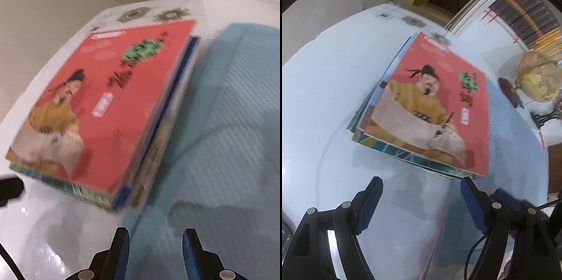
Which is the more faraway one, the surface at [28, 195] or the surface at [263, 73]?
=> The surface at [28, 195].
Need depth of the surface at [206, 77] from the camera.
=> Roughly 22.8 centimeters.
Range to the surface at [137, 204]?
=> Roughly 15.4 centimeters.
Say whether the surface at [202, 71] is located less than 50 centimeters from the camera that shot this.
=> Yes.
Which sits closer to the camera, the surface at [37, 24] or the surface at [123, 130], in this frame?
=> The surface at [123, 130].
